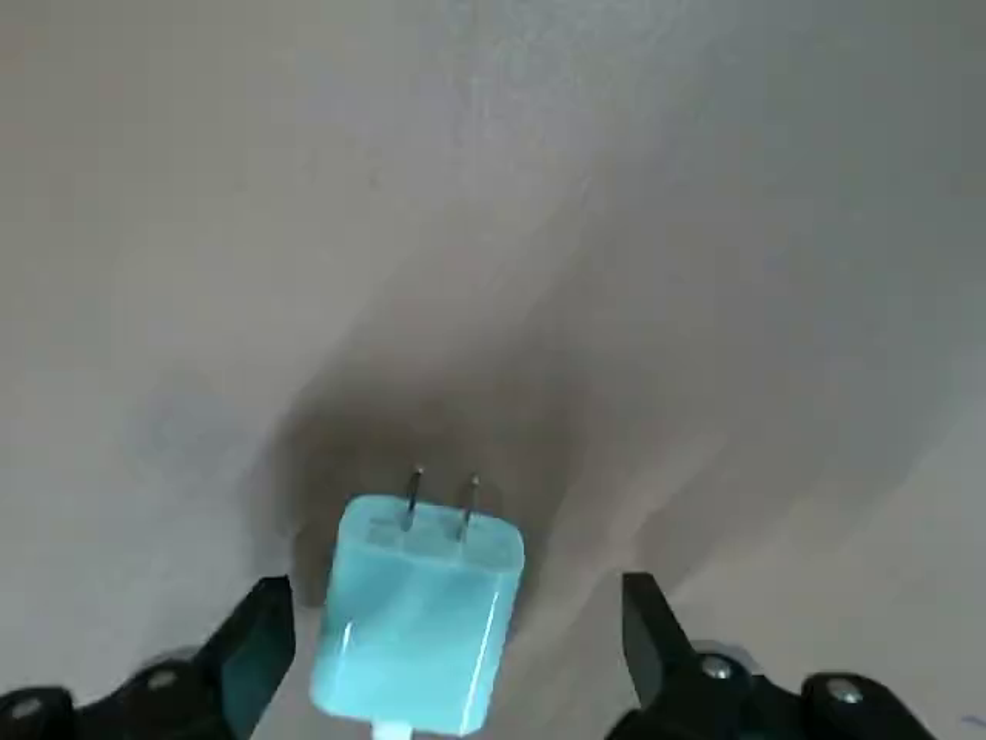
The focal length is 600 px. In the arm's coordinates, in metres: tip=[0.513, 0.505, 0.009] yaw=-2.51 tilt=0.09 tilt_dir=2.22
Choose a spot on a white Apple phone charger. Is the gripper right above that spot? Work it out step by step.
White Apple phone charger: pixel (418, 609)
Where the gripper would land: (462, 581)
Gap right in the picture: about -0.008 m
Gap up in the picture: about 0.011 m, ignoring height (the point only appears below the landing spot because of the viewpoint)
Picture right, in the arm's axes = (cos(yaw), sin(yaw)) = (cos(-2.51), sin(-2.51)) = (-0.807, -0.590)
Picture up, in the arm's axes = (-sin(yaw), cos(yaw)) = (0.590, -0.807)
Move = gap right * picture right + gap up * picture up = -0.008 * (-0.807, -0.590) + 0.011 * (0.590, -0.807) = (0.013, -0.004) m
Goal = tip + move = (0.513, 0.505) + (0.013, -0.004) = (0.526, 0.501) m
Distance to move = sqrt(0.013^2 + (-0.004)^2) = 0.014 m
Lined up (within 0.02 m)? 0.014 < 0.02, so yes
